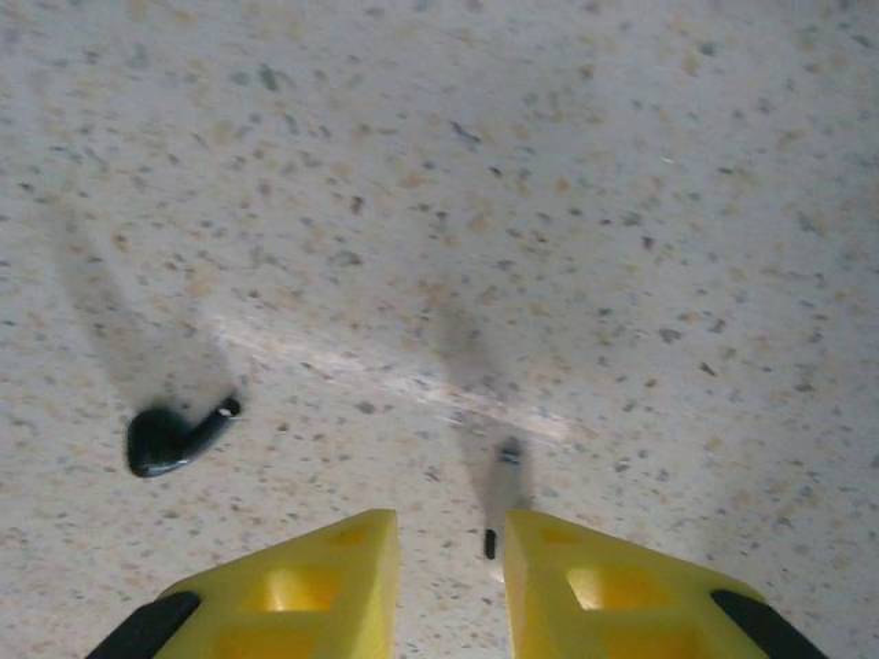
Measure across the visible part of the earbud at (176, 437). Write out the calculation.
Real size ≈ 2.4 cm
Edges: (127, 444), (224, 431)
Apparent size = √((224 - 127)² + (444 - 431)²) = 98 px
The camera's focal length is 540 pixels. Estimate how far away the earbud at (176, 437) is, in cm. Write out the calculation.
Depth = focal length × real size / apparent size = 540 × 2.4 / 98 = 13.2 cm
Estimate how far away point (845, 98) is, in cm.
9.5
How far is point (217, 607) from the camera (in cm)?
6.0
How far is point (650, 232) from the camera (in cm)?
10.8
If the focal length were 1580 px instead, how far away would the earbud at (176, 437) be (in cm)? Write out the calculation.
Depth = focal length × real size / apparent size = 1580 × 2.4 / 98 = 38.7 cm
